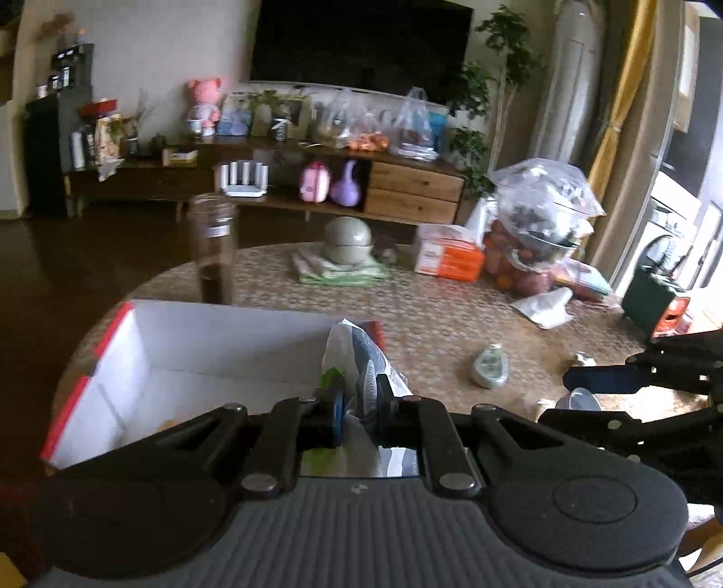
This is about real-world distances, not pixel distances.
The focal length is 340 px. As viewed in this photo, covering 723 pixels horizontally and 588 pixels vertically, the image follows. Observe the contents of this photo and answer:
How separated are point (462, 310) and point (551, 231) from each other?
24.8 centimetres

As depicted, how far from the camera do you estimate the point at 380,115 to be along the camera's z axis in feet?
5.824

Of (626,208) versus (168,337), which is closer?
(168,337)

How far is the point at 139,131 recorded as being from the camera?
5.607 ft

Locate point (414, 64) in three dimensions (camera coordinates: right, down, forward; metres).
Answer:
(0.315, -1.317, 1.529)

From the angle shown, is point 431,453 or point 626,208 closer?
point 431,453

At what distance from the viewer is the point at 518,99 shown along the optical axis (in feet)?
5.101

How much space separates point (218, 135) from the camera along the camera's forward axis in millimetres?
1756

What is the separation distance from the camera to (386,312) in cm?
55.8

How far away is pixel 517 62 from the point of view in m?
1.379

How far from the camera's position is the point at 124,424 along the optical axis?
0.963ft

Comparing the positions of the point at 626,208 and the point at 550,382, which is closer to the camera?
the point at 550,382

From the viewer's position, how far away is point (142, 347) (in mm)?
350

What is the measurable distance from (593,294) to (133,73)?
2.689 meters

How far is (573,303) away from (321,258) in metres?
0.599

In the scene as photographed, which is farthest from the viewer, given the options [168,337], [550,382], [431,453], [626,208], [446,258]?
[626,208]

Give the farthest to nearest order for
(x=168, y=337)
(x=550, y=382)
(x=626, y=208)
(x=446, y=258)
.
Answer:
(x=626, y=208)
(x=446, y=258)
(x=550, y=382)
(x=168, y=337)

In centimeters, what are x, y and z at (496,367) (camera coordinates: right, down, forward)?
(20.4, 9.6, 46.2)

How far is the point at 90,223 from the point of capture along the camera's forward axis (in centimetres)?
169.0

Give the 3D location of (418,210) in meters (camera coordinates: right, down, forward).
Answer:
(0.333, -0.504, 1.807)

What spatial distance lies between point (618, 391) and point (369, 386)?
15.6cm

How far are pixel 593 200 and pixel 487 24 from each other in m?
1.562

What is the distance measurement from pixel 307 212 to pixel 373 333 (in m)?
1.774
